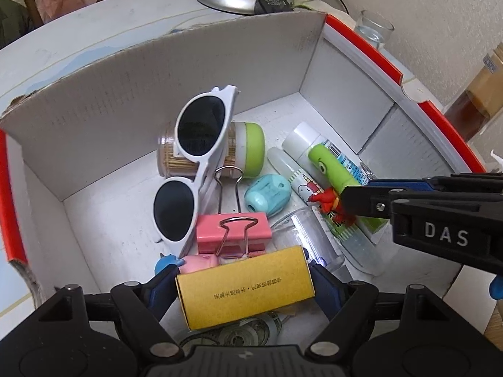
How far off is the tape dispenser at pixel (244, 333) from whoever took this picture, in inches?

6.5 inches

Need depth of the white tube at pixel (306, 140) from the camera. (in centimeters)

22.4 centimeters

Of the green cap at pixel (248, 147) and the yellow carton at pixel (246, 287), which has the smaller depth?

The yellow carton

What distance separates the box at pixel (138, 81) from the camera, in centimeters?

16.5 centimeters

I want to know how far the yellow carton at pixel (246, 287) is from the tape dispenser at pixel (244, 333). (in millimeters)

57 millimeters

